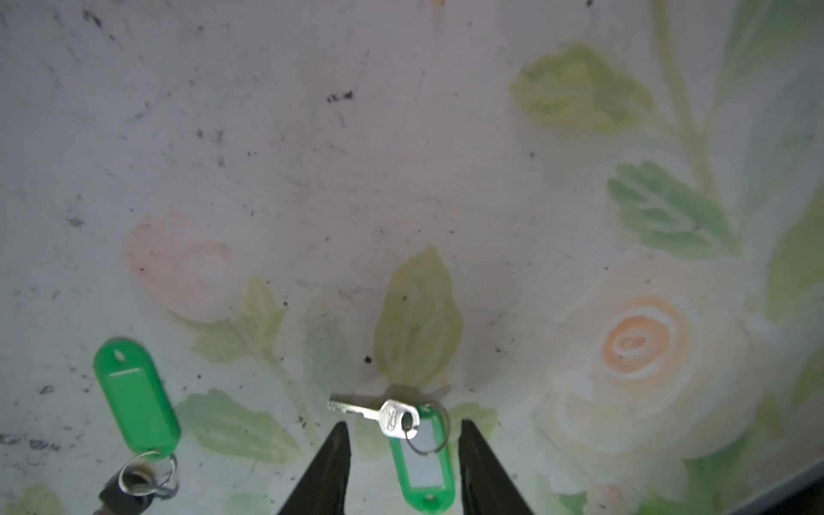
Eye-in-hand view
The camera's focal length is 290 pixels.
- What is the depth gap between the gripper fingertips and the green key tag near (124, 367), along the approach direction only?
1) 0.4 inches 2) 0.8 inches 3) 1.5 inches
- 2
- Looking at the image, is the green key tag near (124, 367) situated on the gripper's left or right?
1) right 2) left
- 2
